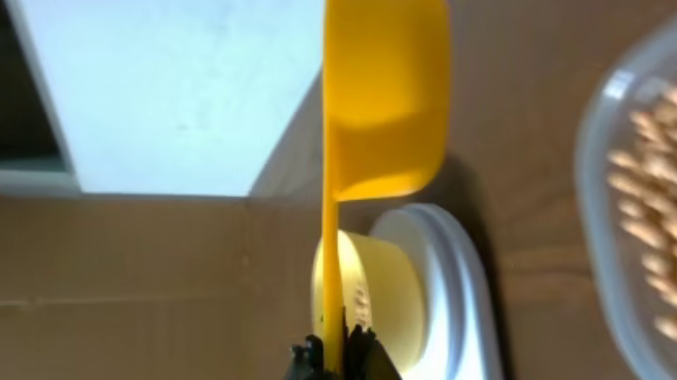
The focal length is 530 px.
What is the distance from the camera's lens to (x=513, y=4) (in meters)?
0.338

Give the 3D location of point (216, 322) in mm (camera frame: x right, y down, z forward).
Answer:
(-259, 281, 1107)

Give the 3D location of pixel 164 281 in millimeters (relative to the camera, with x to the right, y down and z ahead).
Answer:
(-367, 194, 1100)

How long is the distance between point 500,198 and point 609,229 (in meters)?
0.169

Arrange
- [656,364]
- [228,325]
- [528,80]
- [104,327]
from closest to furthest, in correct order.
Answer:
[656,364]
[528,80]
[104,327]
[228,325]

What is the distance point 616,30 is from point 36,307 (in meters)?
1.081

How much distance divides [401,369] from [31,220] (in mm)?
969

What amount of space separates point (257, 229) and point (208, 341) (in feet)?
0.850

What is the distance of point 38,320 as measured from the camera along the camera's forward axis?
3.268ft

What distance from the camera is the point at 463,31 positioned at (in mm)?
390

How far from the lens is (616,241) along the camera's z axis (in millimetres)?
173

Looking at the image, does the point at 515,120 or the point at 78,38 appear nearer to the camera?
the point at 515,120

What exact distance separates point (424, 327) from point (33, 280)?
0.940 meters

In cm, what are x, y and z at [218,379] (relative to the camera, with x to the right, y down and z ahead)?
(-24.7, 38.9, 107.1)

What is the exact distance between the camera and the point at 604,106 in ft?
0.572

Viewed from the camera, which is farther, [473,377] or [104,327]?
[104,327]

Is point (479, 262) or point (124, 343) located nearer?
point (479, 262)

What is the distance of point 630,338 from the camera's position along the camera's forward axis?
164 mm

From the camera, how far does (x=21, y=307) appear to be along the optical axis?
3.257ft

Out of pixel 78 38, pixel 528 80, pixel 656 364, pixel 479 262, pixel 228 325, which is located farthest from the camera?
pixel 228 325

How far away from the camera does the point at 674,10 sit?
234 mm

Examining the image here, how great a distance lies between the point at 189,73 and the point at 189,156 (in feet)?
0.969

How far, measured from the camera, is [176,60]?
2.192 ft
